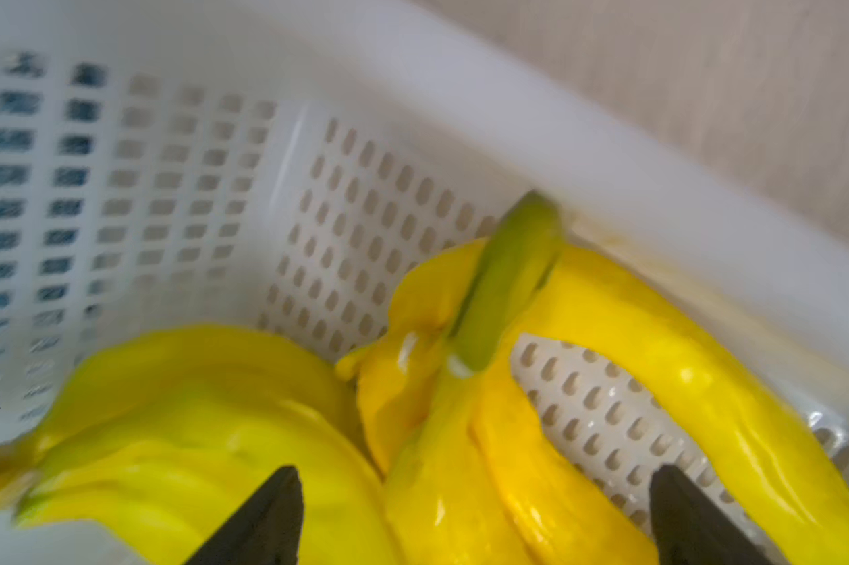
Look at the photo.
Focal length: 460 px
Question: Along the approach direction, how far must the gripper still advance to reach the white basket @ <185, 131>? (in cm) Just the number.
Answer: 10.5

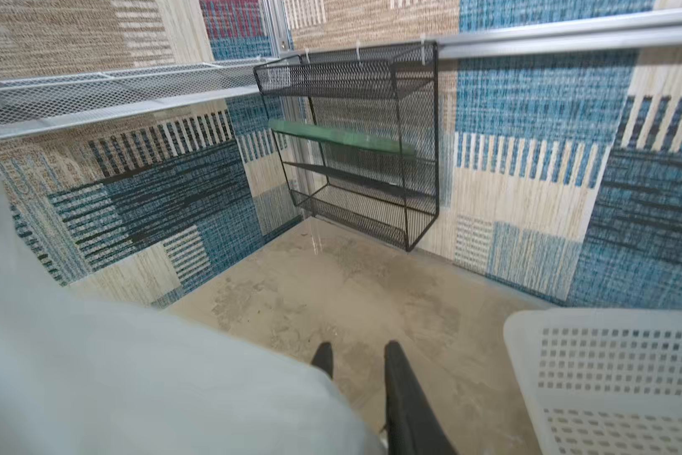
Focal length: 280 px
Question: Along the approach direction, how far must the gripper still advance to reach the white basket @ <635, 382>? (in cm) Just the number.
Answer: 15.7

